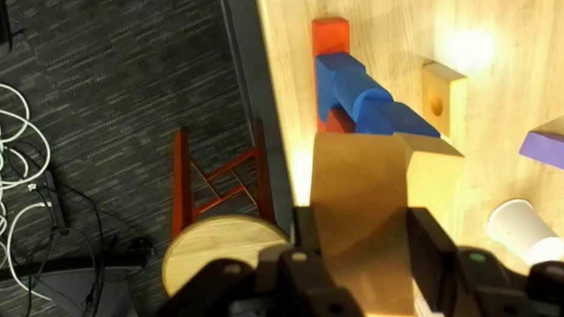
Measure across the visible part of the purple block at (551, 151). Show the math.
True size ~ 4.4 cm
Edges: (547, 164), (557, 134)
Apparent size = sqrt((557 - 547)**2 + (164 - 134)**2) = 32 px
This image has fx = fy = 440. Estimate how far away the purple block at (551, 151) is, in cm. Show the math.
Distance = focal length * true size / apparent size = 440 * 4.4 / 32 = 60.5 cm
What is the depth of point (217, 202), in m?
1.514
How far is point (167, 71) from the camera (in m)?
1.451
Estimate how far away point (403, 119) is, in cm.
33.1
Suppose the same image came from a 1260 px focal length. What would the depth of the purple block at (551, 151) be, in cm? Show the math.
Distance = focal length * true size / apparent size = 1260 * 4.4 / 32 = 173.2 cm
